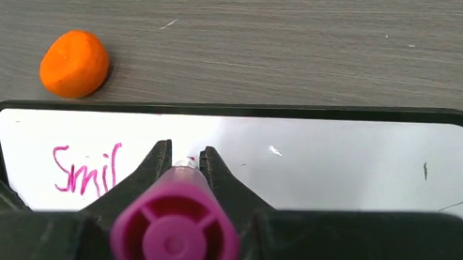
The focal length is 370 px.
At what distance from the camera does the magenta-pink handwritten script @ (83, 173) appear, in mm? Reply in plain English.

From where the picture was taken, the magenta-pink handwritten script @ (83, 173) is about 241 mm away.

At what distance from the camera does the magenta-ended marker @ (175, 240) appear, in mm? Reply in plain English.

From where the picture was taken, the magenta-ended marker @ (175, 240) is about 48 mm away.

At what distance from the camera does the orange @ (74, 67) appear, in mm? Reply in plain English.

From where the picture was taken, the orange @ (74, 67) is about 404 mm away.

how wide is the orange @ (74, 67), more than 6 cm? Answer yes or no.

yes

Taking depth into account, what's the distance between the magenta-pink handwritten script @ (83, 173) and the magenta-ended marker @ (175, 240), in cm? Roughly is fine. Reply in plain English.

distance from the magenta-pink handwritten script @ (83, 173) to the magenta-ended marker @ (175, 240) is roughly 21 cm

